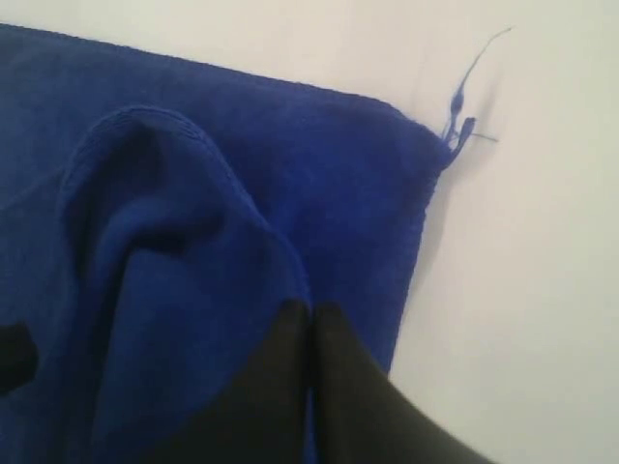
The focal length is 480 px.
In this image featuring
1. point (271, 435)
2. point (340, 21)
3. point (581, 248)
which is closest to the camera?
point (271, 435)

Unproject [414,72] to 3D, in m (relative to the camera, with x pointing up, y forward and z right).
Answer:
(0.061, 0.208, 0.046)

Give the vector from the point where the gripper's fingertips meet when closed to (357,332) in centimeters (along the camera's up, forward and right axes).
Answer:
(-1.5, 6.5, 2.0)

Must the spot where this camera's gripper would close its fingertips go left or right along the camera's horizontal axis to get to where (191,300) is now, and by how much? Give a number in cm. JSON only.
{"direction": "left", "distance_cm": 4.8}

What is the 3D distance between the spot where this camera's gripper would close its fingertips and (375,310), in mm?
70

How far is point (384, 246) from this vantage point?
18.9cm

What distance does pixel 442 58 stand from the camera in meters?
0.206

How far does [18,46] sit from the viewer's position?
0.266 m

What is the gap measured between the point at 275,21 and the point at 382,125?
0.079 meters

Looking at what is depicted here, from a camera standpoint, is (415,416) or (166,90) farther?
(166,90)

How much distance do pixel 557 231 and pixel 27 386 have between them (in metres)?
0.225

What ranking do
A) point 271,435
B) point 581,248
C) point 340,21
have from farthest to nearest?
point 340,21
point 581,248
point 271,435

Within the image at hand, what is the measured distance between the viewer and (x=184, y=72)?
23.5 cm

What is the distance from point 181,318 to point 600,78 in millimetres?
192

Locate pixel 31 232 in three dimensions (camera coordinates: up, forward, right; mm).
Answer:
(-10, 234, -134)

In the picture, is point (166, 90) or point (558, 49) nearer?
point (558, 49)

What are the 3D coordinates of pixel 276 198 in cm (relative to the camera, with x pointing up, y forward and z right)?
(0.5, 20.4, -1.4)

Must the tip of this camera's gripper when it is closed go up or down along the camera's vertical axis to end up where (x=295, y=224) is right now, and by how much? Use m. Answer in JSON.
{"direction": "up", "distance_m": 0.026}

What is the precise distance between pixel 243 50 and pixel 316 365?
178mm

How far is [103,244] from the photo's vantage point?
20.9 cm

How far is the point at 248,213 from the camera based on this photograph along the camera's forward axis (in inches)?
7.75

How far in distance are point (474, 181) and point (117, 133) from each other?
154mm

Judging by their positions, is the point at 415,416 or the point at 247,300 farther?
the point at 247,300

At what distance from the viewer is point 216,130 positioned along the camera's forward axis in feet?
0.725

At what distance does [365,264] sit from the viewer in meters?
0.189

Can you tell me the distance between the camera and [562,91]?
0.628 ft

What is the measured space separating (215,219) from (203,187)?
0.015 meters
